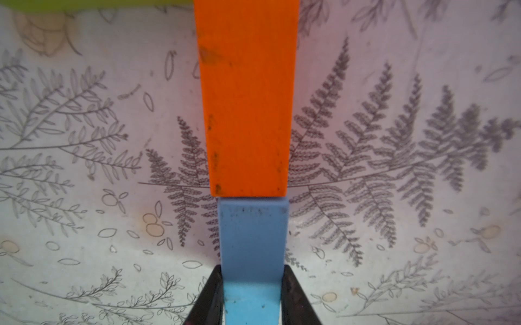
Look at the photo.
Question: my fingertips and the light blue block near (252, 239), less than 1 cm apart?
Answer: No.

